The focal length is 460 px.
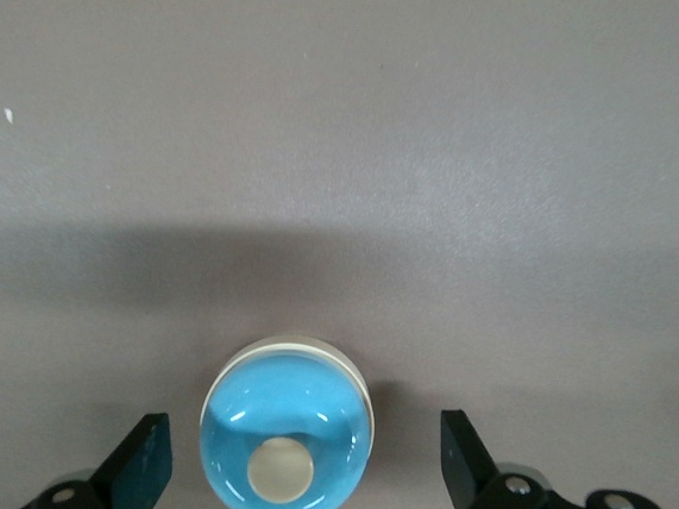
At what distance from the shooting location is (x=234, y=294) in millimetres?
174

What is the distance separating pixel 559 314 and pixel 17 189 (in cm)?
21.1

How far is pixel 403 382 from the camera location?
177 mm

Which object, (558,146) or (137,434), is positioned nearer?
(137,434)

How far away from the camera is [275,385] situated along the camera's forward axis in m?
0.146

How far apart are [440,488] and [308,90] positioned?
161 mm

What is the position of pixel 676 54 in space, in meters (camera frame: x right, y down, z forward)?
(0.128, -0.076, 0.174)

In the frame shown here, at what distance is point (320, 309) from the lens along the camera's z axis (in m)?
0.175

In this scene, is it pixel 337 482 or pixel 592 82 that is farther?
pixel 592 82

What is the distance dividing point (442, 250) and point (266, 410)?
0.086 metres

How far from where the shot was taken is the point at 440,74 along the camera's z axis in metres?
0.172

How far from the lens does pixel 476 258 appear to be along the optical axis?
6.91 inches

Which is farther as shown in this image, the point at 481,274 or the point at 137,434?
the point at 481,274

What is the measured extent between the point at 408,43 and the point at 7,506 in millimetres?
234

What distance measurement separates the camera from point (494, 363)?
177 millimetres

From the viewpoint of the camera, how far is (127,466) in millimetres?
119

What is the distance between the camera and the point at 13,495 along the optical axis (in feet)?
0.575

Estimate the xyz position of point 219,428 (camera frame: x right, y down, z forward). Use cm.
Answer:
(-3.8, 5.5, 14.4)

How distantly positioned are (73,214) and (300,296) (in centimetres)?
9.1

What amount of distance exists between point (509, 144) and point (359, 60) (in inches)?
2.55

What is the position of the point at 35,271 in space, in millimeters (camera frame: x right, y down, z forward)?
(-115, 7, 172)
